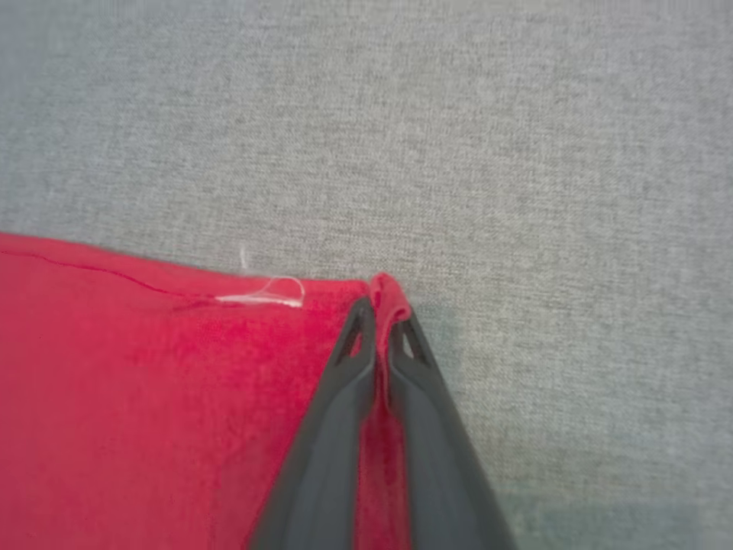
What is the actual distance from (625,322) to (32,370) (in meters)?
0.190

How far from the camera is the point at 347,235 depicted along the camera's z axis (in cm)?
12.2

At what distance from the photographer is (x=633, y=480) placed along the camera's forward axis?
0.341 feet

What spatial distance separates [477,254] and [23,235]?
16.4 cm

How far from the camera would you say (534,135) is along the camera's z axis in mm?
122

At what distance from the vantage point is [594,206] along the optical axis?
0.382ft

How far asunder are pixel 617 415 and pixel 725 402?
0.105ft

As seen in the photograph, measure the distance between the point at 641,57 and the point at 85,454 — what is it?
8.91 inches

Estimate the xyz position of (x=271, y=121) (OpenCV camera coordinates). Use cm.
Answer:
(-3.4, -5.5, 13.2)

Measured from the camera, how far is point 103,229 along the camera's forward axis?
0.132 meters

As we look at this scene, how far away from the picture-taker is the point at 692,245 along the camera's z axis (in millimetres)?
112

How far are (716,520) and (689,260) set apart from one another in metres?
0.075

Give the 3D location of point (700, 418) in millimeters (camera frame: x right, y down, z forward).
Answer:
(96, 42, 104)

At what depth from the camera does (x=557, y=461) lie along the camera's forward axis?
0.350 feet

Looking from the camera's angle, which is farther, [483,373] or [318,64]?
[318,64]

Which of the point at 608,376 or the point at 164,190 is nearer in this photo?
the point at 608,376

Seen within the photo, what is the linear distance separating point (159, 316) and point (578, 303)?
0.130 meters

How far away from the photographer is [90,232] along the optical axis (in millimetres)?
132

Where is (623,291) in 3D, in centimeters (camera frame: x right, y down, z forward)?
(7.8, 0.5, 11.2)

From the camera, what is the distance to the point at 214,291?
0.388ft
